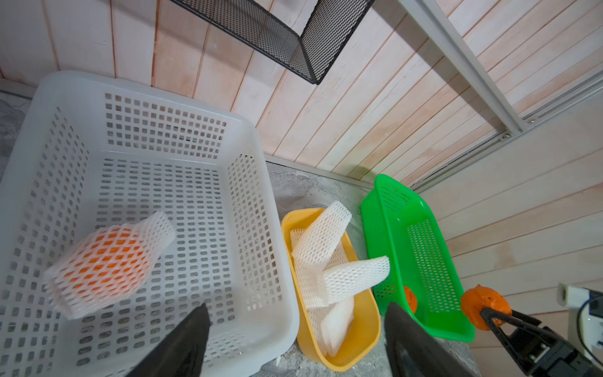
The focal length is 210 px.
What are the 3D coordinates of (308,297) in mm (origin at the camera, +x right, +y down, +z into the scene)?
(21, 169, 365)

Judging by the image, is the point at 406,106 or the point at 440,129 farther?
the point at 440,129

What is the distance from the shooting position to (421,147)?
2.142 ft

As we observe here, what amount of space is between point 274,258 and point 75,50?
0.397 meters

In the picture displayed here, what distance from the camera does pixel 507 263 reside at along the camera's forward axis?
61.6 centimetres

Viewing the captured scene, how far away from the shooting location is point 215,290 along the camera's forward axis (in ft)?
1.051

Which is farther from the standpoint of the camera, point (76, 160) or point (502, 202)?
point (502, 202)

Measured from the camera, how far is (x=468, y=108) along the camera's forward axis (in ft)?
1.806

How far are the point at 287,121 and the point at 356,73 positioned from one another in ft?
0.551

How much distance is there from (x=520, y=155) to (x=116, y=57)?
0.980 m

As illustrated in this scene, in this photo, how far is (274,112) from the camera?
0.450m

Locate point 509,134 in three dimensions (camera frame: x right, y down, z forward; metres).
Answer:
(0.631, -0.161, 0.624)

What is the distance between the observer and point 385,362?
0.424 metres

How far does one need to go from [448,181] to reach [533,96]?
0.296 metres

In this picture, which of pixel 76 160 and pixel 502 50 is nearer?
pixel 76 160

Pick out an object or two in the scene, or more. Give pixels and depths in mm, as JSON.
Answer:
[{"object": "white perforated basket", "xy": [151, 92], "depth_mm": 294}, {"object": "netted orange", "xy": [104, 261], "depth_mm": 211}]

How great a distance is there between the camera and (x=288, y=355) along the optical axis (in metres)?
0.333

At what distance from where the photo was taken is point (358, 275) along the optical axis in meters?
0.359
